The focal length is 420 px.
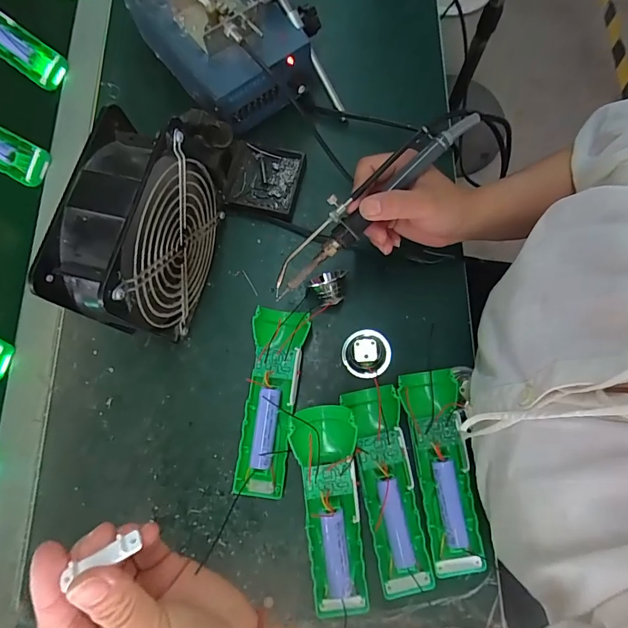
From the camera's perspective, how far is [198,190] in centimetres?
34.7

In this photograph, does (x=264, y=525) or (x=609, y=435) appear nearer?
(x=609, y=435)

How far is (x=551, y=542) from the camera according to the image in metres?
0.238

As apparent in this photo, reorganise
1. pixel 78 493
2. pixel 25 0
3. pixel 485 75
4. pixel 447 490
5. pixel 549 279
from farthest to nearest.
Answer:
pixel 485 75
pixel 25 0
pixel 78 493
pixel 447 490
pixel 549 279

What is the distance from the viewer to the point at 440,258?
1.324 ft

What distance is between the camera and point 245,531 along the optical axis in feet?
1.190

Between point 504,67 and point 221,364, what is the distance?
3.416ft

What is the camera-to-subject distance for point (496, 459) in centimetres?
28.1

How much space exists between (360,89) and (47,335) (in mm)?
468

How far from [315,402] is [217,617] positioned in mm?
182

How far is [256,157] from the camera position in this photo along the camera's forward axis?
433 mm

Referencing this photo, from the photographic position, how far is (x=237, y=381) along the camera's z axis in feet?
1.282

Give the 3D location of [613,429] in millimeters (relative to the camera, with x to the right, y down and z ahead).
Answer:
(151, 58, 203)

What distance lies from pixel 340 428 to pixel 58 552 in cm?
19.5

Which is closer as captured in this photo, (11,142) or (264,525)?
(264,525)

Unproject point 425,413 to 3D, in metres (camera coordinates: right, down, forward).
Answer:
(0.102, 0.090, 0.376)

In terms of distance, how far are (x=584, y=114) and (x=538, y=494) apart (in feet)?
4.665

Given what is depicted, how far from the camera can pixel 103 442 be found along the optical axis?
383 mm

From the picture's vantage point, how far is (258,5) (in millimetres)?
363

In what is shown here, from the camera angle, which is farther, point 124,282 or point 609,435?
point 124,282

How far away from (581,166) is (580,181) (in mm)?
18

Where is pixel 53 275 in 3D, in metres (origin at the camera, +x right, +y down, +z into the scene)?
(-0.168, -0.025, 0.276)

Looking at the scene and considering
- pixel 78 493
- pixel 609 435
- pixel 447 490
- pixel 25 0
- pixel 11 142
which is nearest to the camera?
pixel 609 435
